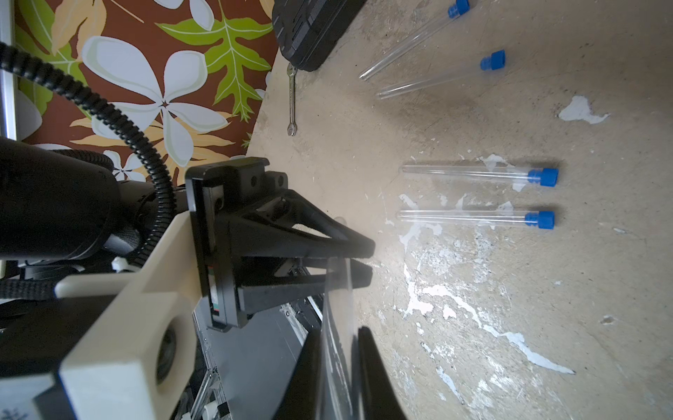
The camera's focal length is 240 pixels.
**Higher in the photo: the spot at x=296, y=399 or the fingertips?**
the fingertips

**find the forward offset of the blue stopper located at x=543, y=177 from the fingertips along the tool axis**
approximately 14.5 cm

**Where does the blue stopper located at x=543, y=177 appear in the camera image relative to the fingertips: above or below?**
above

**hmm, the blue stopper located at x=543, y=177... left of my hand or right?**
right

